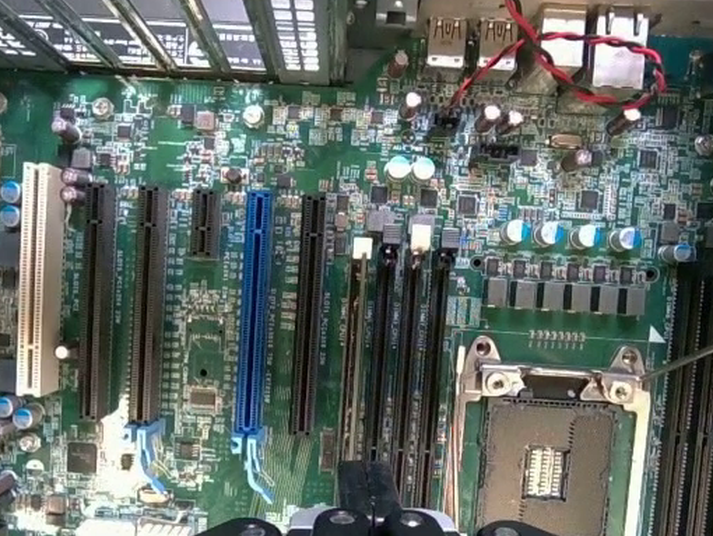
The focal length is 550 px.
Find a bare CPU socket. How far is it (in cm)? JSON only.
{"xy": [551, 456], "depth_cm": 21.1}
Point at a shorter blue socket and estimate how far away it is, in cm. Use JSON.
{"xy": [252, 316], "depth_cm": 20.6}
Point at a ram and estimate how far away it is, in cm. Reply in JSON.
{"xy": [355, 358], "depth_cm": 20.9}
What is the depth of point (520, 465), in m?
0.21
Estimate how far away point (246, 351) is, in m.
0.21
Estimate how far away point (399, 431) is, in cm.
21.1
